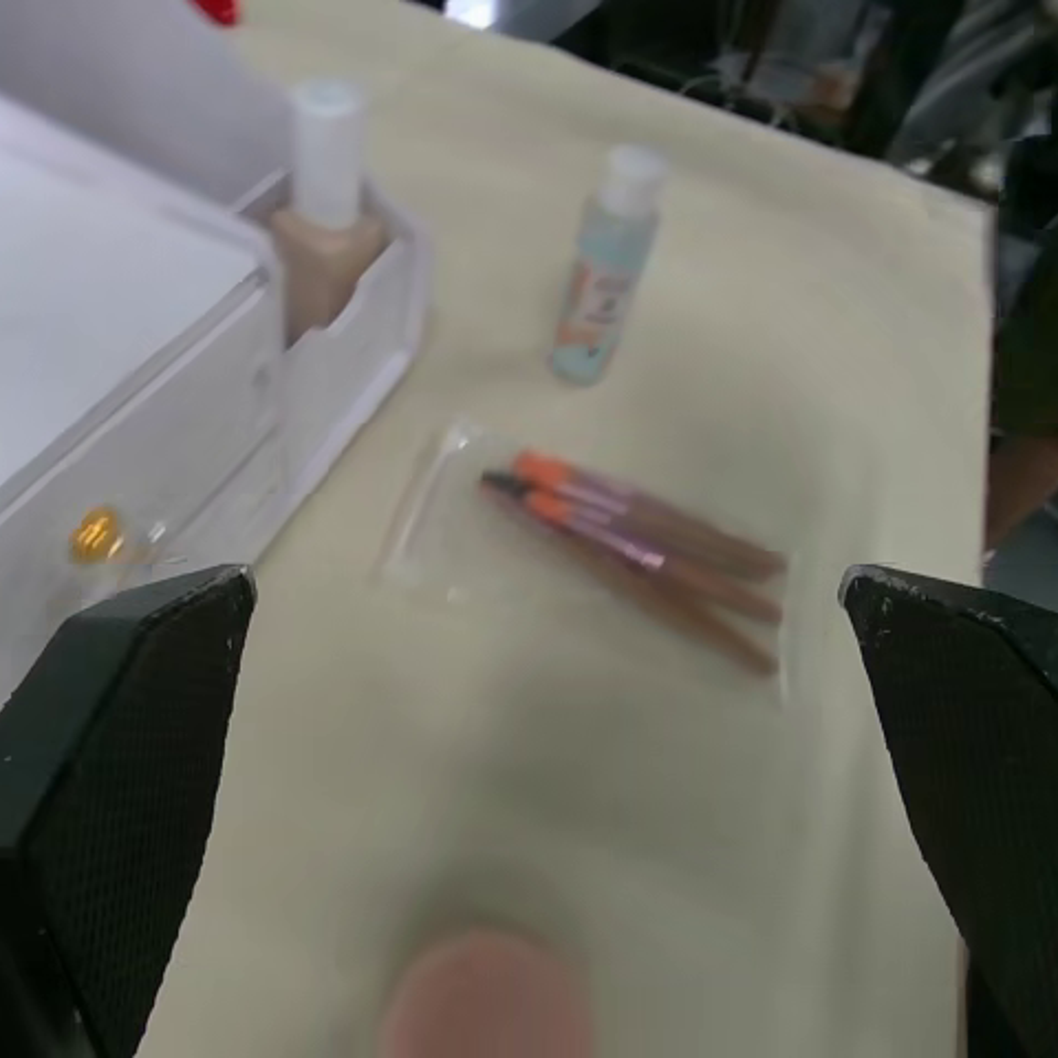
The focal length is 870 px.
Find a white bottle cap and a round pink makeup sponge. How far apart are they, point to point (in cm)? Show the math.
White bottle cap: pixel (329, 109), depth ≈ 28.6 cm
Round pink makeup sponge: pixel (486, 992), depth ≈ 22.0 cm
Gap in the image plane ≈ 26.1 cm
Depth gap = 28.6 - 22.0 = 6.6 cm
Distance = sqrt(gap in the image plane^2 + depth gap^2) = sqrt(26.1^2 + 6.6^2) = 26.9 cm
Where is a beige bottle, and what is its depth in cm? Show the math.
Location: (329, 241)
Edges: (305, 81), (340, 312)
Size in pixels = sqrt((340 - 305)^2 + (312 - 81)^2) = 234 px
Physical size ≈ 7.8 cm
Depth = focal length * physical size / size in pixels = 870 * 7.8 / 234 = 29.0 cm
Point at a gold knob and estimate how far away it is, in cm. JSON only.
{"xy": [100, 538], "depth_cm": 19.8}
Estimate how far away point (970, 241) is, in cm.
56.6
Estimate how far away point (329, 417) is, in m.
0.323
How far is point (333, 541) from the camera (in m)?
0.323
